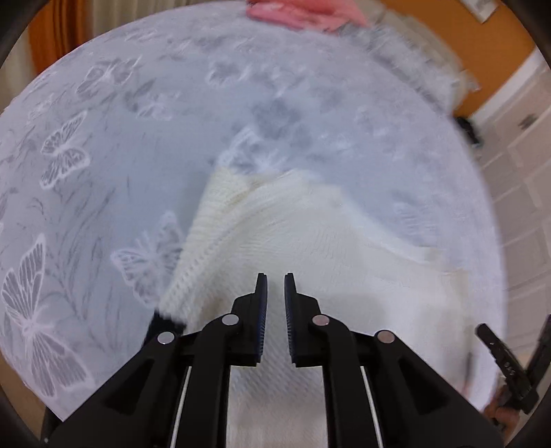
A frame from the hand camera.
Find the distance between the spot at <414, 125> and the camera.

505 millimeters.

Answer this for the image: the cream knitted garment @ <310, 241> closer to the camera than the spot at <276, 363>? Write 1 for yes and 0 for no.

0

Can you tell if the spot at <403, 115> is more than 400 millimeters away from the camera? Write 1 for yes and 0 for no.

1

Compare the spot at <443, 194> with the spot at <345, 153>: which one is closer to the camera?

The spot at <345, 153>.

